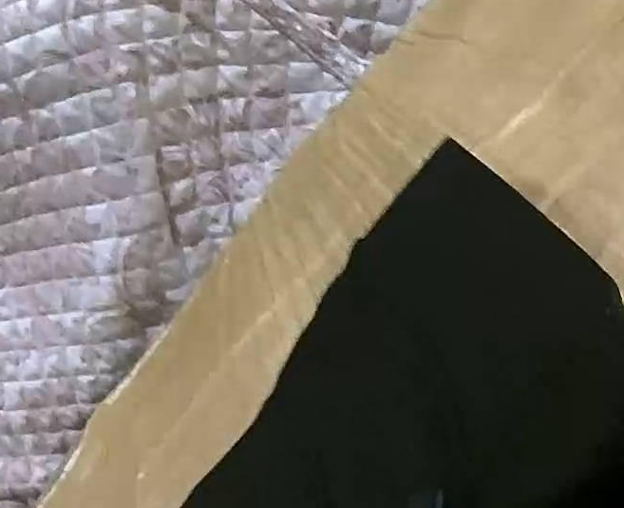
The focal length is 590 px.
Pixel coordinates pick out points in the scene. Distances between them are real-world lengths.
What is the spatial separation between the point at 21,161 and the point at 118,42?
150 millimetres

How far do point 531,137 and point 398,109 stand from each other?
0.489 feet

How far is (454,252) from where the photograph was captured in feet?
0.572

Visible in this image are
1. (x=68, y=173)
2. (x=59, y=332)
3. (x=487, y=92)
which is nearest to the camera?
(x=487, y=92)

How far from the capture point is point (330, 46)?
524mm

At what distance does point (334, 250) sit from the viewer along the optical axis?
1.051 ft

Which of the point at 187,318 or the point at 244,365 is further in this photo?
the point at 187,318

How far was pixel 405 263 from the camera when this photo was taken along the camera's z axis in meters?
0.185

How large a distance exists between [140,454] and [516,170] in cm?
33.0

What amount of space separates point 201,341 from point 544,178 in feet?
0.954

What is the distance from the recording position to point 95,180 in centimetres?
51.9

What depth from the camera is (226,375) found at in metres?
0.342

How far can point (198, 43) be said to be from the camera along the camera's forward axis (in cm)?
50.2

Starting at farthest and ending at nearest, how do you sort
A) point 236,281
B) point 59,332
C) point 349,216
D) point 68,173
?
1. point 59,332
2. point 68,173
3. point 236,281
4. point 349,216

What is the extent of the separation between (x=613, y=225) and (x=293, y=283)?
213 millimetres

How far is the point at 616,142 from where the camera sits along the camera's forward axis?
0.170 m

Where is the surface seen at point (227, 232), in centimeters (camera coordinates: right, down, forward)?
(-8.3, -2.2, 56.7)

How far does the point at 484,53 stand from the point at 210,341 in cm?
25.6

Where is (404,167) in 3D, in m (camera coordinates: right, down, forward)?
(0.047, -0.045, 0.301)

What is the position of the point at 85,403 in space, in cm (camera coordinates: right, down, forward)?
(-25.6, 14.9, 59.4)

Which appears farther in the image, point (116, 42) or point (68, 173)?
point (68, 173)

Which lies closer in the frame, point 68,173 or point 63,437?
point 68,173

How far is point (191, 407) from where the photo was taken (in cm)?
36.3
